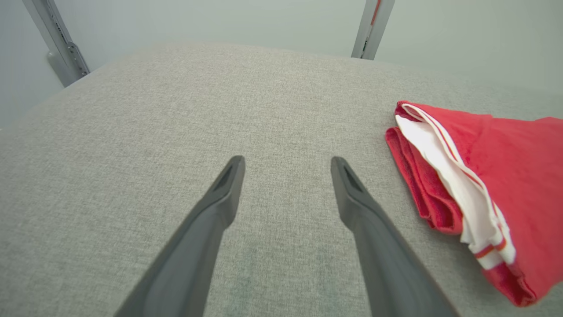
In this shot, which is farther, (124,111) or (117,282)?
(124,111)

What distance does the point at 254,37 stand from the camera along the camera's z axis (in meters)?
0.681

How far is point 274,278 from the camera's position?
0.136m

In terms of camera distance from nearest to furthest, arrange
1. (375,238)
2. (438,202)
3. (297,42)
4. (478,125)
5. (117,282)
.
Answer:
(375,238)
(117,282)
(438,202)
(478,125)
(297,42)

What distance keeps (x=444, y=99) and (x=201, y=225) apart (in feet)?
1.166

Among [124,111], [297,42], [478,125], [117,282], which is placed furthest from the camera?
[297,42]

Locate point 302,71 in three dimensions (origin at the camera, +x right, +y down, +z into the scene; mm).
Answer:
(29, -119, 327)

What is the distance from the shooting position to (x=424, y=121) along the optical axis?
20.6cm

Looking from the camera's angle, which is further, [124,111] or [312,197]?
[124,111]

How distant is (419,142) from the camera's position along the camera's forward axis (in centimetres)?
18.8

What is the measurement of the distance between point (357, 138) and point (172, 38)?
0.737m

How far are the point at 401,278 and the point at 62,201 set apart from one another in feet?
0.734

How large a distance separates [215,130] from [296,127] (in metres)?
0.084

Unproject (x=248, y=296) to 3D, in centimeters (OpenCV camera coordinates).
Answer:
(-2.1, 8.9, 12.9)

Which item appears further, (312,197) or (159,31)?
(159,31)

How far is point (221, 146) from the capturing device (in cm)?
20.2

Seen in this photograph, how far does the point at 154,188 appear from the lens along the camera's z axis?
0.168m

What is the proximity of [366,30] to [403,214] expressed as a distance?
2.138 ft

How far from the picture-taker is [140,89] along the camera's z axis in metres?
0.267

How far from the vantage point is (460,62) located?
26.99 inches

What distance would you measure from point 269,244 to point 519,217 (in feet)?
0.559

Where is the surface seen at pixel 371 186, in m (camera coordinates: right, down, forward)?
(0.077, 0.031, 0.185)

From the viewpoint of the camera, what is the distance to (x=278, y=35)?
2.201ft
